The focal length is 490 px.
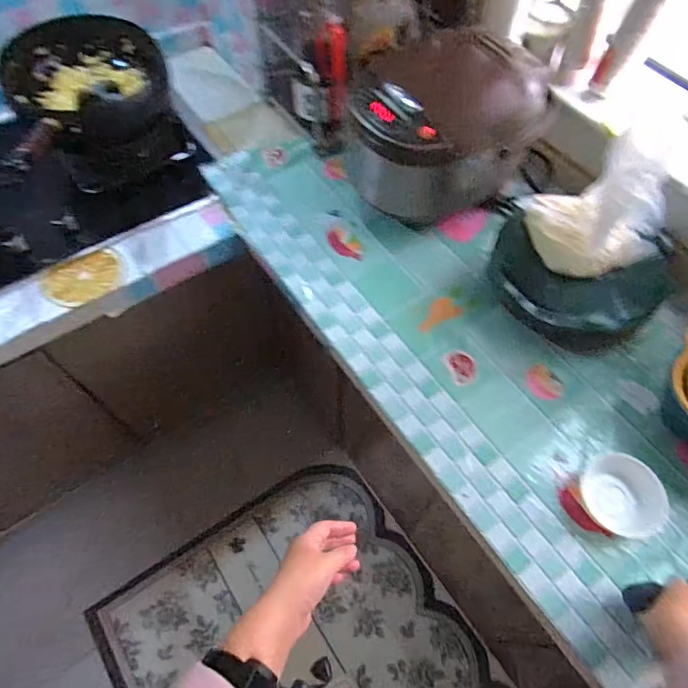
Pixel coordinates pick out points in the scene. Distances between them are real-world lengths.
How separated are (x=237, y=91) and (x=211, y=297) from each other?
54.2 cm

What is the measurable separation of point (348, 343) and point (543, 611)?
0.48m

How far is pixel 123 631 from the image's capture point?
1.30 metres

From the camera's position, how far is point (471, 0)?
96.0 centimetres

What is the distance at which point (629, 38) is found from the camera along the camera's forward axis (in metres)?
0.84

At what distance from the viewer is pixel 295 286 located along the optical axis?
89.1 cm

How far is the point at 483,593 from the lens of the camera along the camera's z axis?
1285 millimetres

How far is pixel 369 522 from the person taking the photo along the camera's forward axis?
1457 mm

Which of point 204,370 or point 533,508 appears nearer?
point 533,508

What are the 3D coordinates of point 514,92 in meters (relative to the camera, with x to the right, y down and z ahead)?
(0.300, -0.442, 0.861)

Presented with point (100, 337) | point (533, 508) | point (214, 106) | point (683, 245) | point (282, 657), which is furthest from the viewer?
point (100, 337)

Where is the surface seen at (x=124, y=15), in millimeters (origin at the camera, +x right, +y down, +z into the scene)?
(-502, -751, 1152)

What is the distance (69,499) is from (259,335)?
0.71 metres

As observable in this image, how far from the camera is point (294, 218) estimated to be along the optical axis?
3.174ft

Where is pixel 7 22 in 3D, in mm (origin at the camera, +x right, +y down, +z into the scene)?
(-681, -651, 1028)

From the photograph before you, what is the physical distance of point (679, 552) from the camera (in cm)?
64.9

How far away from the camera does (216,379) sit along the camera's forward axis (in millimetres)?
1474

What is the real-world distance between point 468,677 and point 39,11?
183.3 cm

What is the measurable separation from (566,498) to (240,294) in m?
1.03

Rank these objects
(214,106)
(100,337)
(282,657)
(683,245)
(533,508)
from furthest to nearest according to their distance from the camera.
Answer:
(100,337) > (214,106) > (683,245) > (533,508) > (282,657)

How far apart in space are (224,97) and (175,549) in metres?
1.23

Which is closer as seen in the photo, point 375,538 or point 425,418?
point 425,418

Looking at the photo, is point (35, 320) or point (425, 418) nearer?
point (425, 418)
